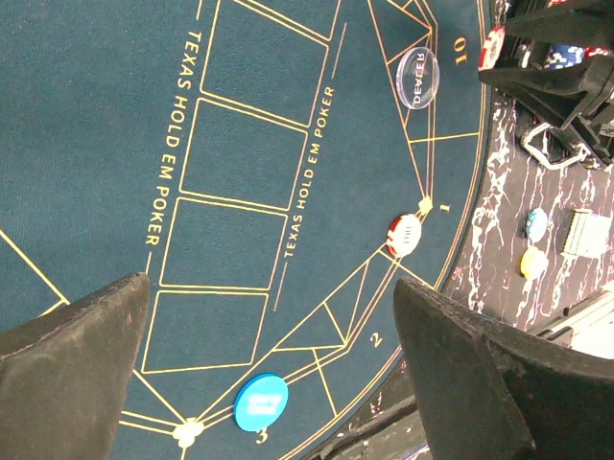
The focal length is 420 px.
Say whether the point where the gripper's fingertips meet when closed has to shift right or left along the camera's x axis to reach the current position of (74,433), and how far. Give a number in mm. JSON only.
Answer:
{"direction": "left", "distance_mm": 40}

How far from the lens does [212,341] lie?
0.300 m

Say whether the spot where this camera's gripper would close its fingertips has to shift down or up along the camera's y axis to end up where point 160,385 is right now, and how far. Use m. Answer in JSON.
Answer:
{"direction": "down", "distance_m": 0.091}

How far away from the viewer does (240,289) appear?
30.4 centimetres

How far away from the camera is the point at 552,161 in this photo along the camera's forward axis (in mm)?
548

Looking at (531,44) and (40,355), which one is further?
(531,44)

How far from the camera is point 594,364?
0.250 ft

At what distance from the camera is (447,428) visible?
10.6 cm

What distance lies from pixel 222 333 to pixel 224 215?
9.0 cm

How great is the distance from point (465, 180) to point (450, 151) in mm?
45

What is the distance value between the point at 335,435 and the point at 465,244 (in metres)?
0.253

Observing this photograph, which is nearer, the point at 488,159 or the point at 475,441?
the point at 475,441

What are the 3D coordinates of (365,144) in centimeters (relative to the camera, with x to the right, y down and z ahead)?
(4.7, -7.0, 34.5)

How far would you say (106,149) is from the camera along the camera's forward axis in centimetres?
22.5

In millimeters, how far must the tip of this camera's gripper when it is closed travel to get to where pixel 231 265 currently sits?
151

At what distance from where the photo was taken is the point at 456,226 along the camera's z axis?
457mm

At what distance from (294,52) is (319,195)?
0.350 ft

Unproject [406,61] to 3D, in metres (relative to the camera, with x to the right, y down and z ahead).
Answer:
(0.081, -0.138, 0.347)

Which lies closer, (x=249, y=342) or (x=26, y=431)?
(x=26, y=431)

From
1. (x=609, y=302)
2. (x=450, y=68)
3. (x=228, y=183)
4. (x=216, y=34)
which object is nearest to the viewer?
(x=216, y=34)

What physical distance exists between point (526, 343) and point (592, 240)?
71.1 cm

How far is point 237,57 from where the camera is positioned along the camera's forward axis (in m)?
0.260

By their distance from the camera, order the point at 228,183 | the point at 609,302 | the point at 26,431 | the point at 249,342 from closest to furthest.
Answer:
the point at 26,431
the point at 228,183
the point at 249,342
the point at 609,302

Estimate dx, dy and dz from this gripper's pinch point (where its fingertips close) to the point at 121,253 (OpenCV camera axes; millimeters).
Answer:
(-99, -5, 95)

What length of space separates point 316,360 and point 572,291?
0.564 meters

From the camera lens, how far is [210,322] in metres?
0.295

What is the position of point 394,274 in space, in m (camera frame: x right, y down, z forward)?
(0.085, 0.044, 0.412)
